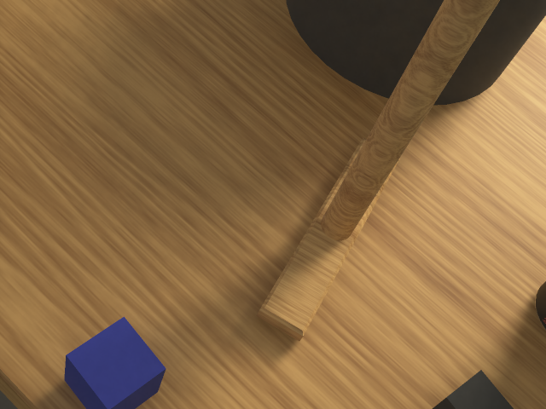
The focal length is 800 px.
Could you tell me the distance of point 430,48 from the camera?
1.224 feet

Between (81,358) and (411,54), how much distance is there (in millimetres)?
311

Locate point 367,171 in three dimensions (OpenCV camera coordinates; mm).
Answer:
(53, -18, 452)

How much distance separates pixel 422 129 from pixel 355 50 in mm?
78

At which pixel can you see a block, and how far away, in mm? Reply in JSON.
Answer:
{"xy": [113, 369], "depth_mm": 409}

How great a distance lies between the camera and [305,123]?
0.575 m

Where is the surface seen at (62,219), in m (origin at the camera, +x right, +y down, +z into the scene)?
(-0.128, 0.009, 0.488)

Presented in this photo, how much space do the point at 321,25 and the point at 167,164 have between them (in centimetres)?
16.2

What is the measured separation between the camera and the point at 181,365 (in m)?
0.456

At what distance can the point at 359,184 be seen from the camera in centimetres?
46.2

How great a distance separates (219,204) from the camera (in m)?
0.520

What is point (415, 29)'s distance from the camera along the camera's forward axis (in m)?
0.546

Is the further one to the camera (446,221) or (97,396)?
(446,221)

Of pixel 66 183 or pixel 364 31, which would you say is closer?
pixel 66 183

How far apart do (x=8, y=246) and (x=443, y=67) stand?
0.267 m

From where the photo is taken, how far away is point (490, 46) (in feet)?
1.852

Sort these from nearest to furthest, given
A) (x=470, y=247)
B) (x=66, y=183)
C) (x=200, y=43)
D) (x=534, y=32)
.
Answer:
(x=66, y=183), (x=470, y=247), (x=200, y=43), (x=534, y=32)

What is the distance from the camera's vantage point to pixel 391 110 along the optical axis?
41.3 centimetres
